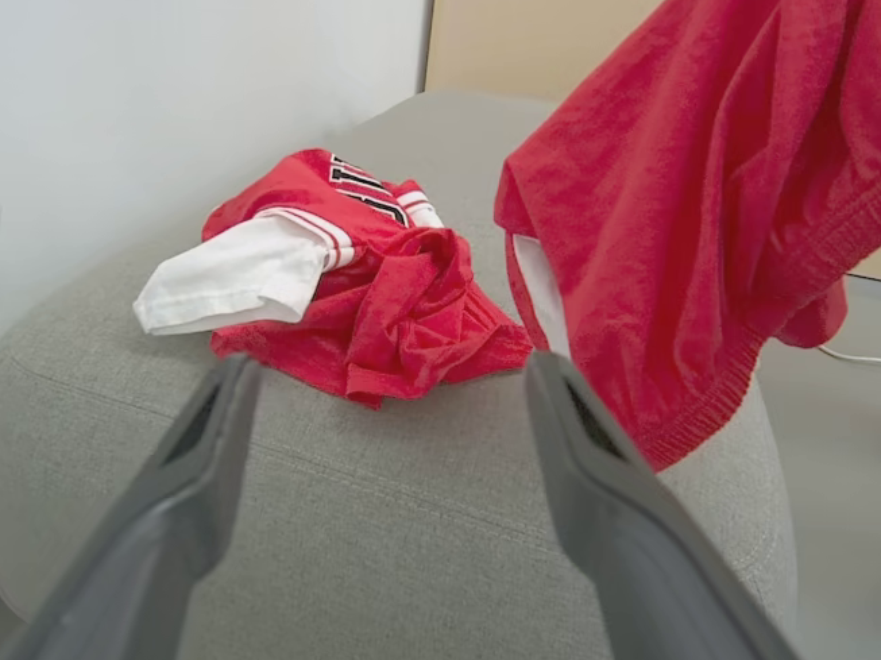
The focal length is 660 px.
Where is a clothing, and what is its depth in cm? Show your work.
Pixel: (754, 142)
Edges: (633, 33), (860, 260)
Size in pixels = sqrt((860 - 633)**2 + (260 - 33)**2) = 321 px
Physical size ~ 11.2 cm
Distance = focal length * physical size / size in pixels = 660 * 11.2 / 321 = 23.0 cm
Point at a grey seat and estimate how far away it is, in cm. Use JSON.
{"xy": [394, 641], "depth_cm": 36.4}
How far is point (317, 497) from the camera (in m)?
0.370
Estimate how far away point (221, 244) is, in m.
0.417
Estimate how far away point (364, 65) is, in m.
1.264
